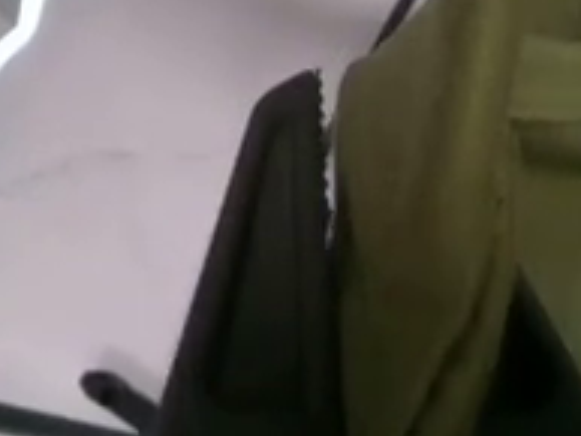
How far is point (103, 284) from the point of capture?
1294 mm

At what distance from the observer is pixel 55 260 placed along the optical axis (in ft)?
4.378

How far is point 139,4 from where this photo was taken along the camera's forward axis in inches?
56.01

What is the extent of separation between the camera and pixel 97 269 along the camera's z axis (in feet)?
4.281

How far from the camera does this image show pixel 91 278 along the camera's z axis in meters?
1.303

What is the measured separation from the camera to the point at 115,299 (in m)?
1.277

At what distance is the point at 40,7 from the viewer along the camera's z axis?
1.483 metres

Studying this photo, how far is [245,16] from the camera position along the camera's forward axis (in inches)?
53.16
